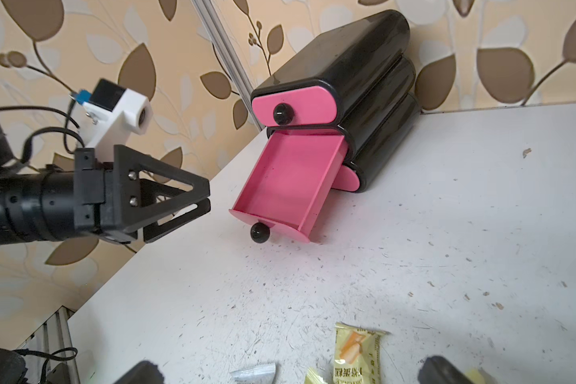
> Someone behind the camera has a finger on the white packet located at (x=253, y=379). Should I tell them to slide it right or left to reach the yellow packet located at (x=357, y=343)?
right
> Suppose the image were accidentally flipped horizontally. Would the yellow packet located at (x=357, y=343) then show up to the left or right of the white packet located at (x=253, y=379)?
left
